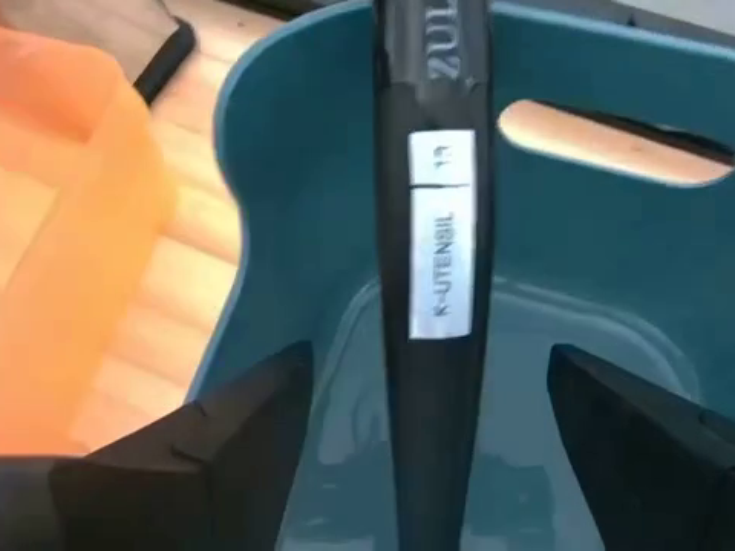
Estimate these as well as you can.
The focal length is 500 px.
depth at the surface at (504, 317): 0.202 m.
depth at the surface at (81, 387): 0.209 m.
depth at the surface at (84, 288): 0.192 m.
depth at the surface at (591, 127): 0.233 m.
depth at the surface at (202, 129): 0.249 m.
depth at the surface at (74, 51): 0.184 m.
